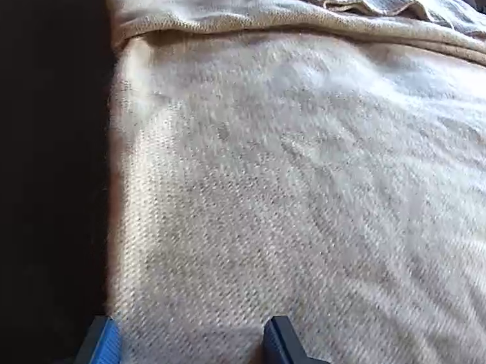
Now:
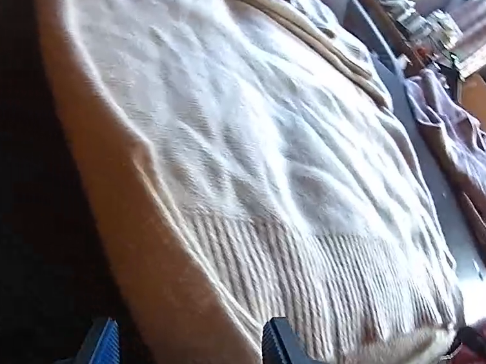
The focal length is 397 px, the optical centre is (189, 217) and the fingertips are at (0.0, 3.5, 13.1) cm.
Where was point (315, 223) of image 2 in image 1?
out of view
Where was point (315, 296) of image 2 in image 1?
out of view
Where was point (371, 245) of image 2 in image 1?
out of view
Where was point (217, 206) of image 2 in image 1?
out of view
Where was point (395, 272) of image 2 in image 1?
out of view
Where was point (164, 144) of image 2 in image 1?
[333, 332]
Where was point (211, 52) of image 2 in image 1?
[370, 142]
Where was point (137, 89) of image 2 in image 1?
[280, 259]
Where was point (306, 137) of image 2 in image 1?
out of view
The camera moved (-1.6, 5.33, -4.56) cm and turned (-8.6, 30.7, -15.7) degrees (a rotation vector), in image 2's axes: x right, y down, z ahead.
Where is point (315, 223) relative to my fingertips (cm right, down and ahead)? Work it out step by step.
Match in image 1: out of view, so can't triangulate
Depth by eye: about 22.4 cm
Right of the camera: about 7.4 cm
Down from the camera: about 0.4 cm
Offset = (right, down, depth) - fingertips = (7.4, 0.4, 22.4) - (0.0, 3.5, 13.1) = (7.4, -3.1, 9.3) cm
Between the fingers? no
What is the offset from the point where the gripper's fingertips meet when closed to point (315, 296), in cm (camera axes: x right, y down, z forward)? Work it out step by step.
Match in image 1: out of view, so can't triangulate
Depth by eye: about 19.7 cm
Right of the camera: about 6.6 cm
Down from the camera: about 4.1 cm
Offset = (right, down, depth) - fingertips = (6.6, 4.1, 19.7) - (0.0, 3.5, 13.1) = (6.6, 0.6, 6.6) cm
Between the fingers? no
